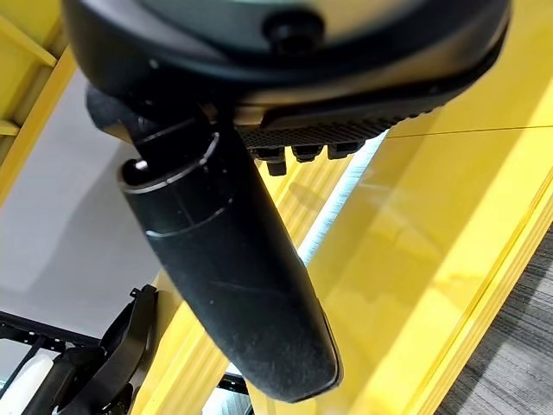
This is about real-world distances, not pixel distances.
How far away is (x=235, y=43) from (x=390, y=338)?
1.751 feet

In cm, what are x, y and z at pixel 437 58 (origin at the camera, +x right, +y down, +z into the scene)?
(3.1, -3.0, 5.0)

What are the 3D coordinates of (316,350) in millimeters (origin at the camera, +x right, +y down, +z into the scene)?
(11, 36, 69)

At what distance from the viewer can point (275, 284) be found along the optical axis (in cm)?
6.0

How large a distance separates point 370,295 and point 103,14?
57.3 centimetres

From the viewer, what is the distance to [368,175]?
69.4cm

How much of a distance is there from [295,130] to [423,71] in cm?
3.2

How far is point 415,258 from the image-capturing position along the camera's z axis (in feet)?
1.638

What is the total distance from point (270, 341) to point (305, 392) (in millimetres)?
23

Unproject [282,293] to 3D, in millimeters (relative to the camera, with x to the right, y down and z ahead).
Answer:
(2, 19, 61)

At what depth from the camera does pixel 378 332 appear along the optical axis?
1.589 feet

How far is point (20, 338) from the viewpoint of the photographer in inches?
22.52

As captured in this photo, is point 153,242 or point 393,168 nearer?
point 153,242

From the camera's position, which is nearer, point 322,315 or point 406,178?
point 322,315

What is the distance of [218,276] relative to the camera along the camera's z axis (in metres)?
0.057

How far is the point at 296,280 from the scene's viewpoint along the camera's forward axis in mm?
64

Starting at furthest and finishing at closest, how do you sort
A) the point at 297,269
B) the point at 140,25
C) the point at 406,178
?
1. the point at 406,178
2. the point at 297,269
3. the point at 140,25

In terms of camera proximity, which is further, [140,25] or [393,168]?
[393,168]

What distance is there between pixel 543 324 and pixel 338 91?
0.660 metres

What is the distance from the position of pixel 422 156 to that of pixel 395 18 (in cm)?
63.9

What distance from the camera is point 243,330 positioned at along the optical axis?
2.46 inches

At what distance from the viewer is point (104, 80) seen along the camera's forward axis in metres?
0.051

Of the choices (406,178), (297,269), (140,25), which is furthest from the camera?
(406,178)
